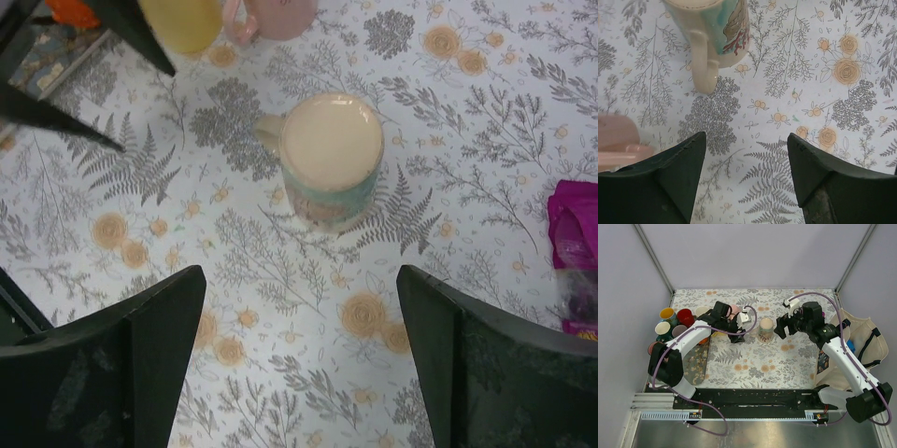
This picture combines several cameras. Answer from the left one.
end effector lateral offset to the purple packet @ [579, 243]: 24.6 cm to the right
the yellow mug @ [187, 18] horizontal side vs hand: left
